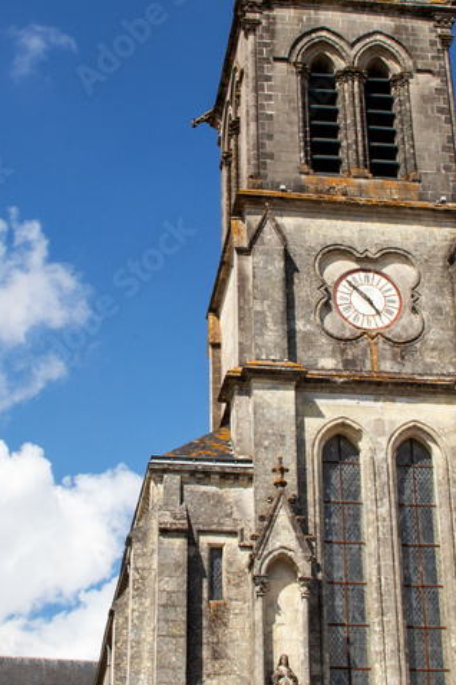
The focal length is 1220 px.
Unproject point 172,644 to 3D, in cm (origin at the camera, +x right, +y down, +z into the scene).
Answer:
(-89, 484, 1983)

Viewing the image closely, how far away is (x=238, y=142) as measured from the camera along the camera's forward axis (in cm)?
2800

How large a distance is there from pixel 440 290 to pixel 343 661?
751cm

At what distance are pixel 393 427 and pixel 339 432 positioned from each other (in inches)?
40.0

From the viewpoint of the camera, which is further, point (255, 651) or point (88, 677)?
point (88, 677)

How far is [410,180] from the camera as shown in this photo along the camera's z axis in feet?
82.4

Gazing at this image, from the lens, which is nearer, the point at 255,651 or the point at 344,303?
the point at 255,651

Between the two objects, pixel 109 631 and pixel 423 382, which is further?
pixel 109 631

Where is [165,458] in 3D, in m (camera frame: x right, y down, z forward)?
(-1.09, 2.03, 21.47)

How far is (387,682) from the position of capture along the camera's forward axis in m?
20.4

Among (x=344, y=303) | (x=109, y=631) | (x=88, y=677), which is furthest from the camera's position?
(x=88, y=677)

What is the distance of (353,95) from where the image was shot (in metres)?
25.8

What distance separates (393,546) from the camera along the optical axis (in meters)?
21.5

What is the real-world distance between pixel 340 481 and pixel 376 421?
4.30 feet

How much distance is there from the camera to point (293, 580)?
2032cm

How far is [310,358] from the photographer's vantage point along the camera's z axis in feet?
74.9

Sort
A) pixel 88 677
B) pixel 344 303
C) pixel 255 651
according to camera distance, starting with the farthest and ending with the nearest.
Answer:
1. pixel 88 677
2. pixel 344 303
3. pixel 255 651

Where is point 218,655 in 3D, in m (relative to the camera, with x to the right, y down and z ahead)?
(-0.15, 5.12, 20.20)

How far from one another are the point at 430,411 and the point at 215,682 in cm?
636

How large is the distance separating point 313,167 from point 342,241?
207 cm

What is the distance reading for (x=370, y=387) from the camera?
73.9ft

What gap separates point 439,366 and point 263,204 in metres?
4.69

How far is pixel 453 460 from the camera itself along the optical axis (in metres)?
22.3
